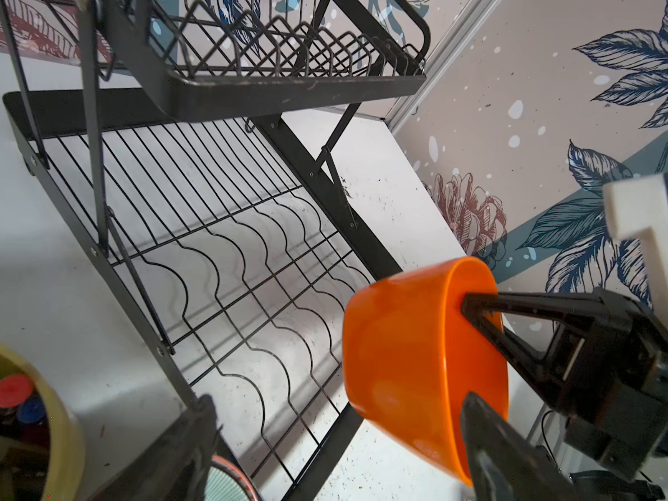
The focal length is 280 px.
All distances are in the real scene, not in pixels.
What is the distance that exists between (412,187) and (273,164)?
0.369 metres

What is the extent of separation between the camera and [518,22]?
0.565m

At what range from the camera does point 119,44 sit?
108mm

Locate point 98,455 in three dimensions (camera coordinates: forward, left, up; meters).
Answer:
(0.222, 0.181, -0.147)

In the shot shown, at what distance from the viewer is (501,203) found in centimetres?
65.0

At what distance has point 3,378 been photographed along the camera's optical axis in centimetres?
12.0

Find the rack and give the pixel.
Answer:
(241, 259)

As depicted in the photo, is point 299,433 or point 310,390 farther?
point 310,390

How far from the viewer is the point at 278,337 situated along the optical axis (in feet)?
1.068

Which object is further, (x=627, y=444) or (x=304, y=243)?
(x=304, y=243)

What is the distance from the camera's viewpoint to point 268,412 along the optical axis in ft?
0.955

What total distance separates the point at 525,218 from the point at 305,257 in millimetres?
521

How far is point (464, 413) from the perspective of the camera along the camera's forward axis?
0.093m

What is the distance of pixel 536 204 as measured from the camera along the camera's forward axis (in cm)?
59.8

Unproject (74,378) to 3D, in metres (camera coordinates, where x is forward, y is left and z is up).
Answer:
(0.234, 0.211, -0.097)

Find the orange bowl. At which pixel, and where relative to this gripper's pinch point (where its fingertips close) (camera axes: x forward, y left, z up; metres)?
[406, 360], offset (0.075, -0.043, -0.012)

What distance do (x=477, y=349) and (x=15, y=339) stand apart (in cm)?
36.7

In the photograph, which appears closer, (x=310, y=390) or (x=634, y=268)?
(x=310, y=390)

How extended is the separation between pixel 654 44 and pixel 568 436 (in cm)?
62.4
